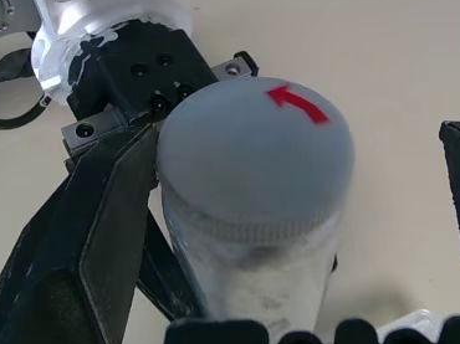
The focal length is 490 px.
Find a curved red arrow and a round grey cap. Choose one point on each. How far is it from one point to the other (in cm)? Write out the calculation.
Curved red arrow: at (282, 96), depth ≈ 13.7 cm
Round grey cap: at (254, 155), depth ≈ 12.3 cm
Difference across the image ≈ 1.7 cm
Depth difference = 13.7 - 12.3 = 1.4 cm
Total distance = √(difference across the image² + depth difference²) = √(1.7² + 1.4²) = 2.2 cm
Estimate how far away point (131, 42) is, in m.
0.193
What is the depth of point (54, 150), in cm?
39.7
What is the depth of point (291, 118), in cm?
13.1
